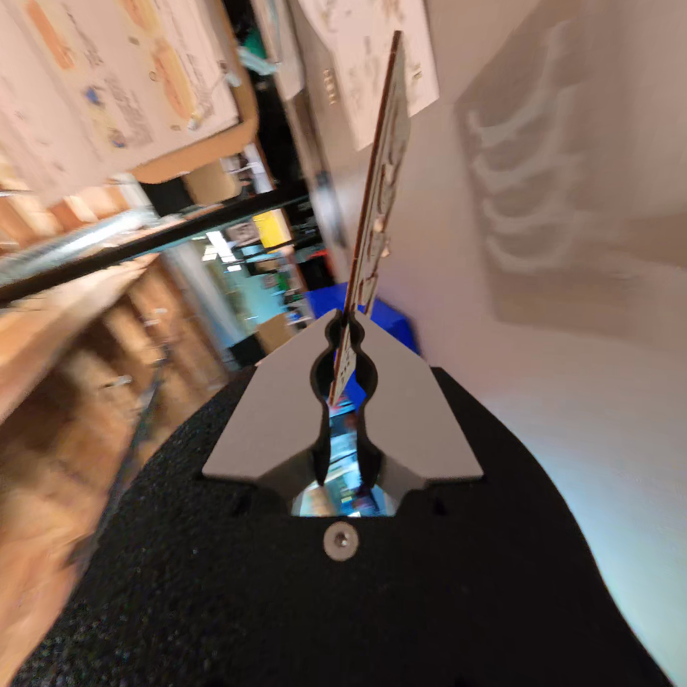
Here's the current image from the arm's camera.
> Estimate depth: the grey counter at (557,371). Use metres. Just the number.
0.195
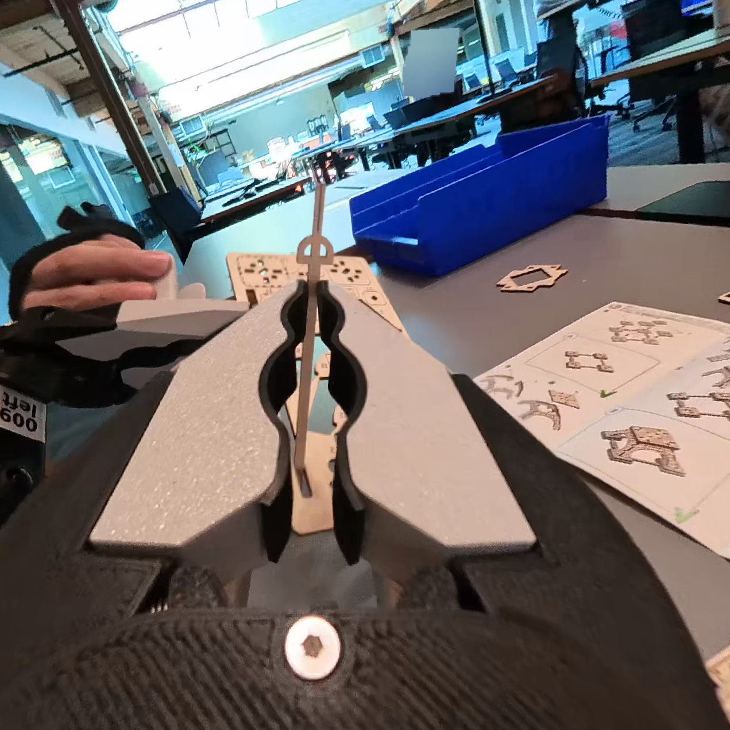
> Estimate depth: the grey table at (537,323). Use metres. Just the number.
0.407
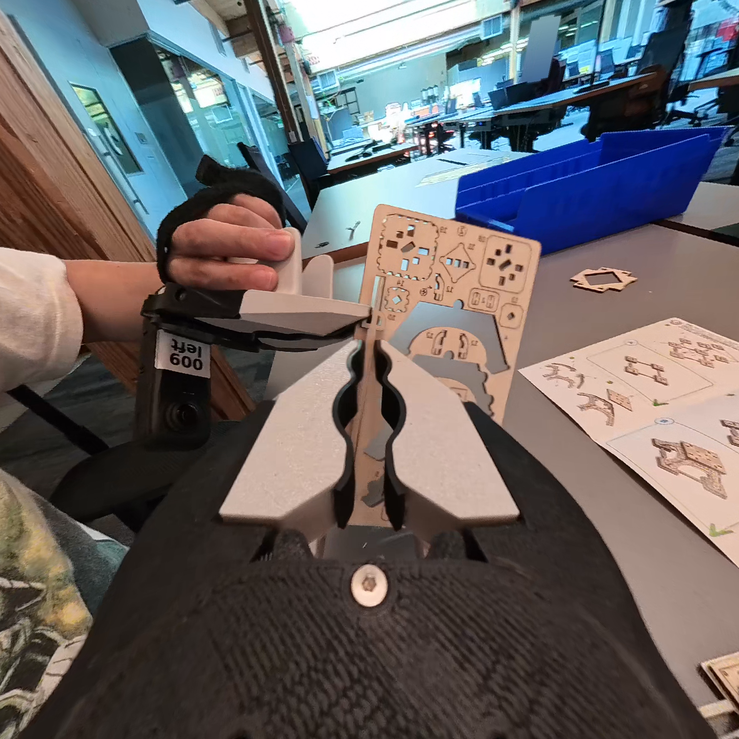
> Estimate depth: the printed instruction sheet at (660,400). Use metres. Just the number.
0.233
